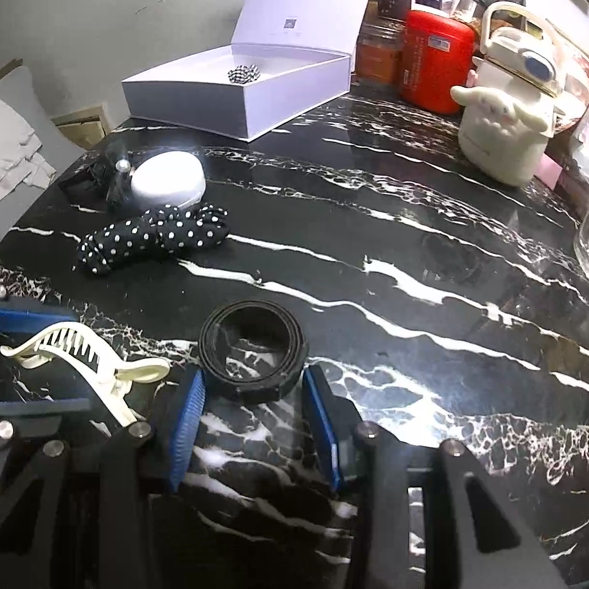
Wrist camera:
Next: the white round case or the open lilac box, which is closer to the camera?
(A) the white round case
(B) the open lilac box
A
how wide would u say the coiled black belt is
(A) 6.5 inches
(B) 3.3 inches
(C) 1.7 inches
C
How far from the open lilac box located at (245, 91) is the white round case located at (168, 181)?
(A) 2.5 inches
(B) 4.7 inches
B
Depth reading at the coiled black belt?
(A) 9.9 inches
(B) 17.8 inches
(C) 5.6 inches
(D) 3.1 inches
C
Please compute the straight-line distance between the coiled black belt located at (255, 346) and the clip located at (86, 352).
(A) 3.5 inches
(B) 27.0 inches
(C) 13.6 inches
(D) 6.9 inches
A
